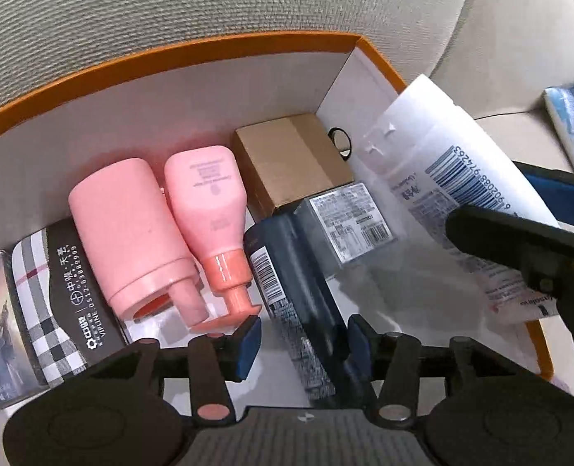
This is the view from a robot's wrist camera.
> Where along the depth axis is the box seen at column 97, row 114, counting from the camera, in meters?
0.109 meters or so.
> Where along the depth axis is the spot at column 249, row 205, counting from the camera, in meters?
0.194 meters or so.
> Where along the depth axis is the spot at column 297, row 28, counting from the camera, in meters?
0.142 meters or so.
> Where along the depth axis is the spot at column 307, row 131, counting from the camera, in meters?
0.188 meters or so.
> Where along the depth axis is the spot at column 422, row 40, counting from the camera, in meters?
0.187 meters or so.
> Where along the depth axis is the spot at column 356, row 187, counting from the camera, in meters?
0.180 meters or so.
